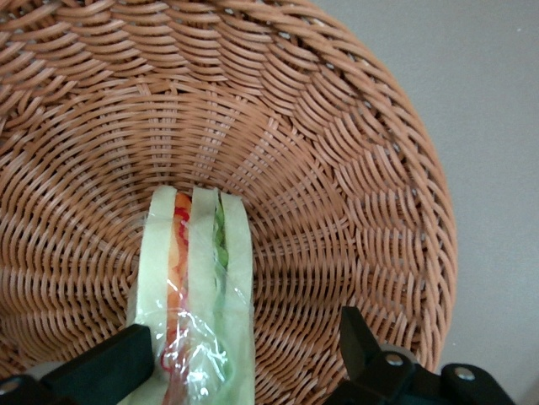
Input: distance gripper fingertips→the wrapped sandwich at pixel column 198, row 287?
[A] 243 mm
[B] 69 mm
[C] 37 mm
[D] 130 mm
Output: C
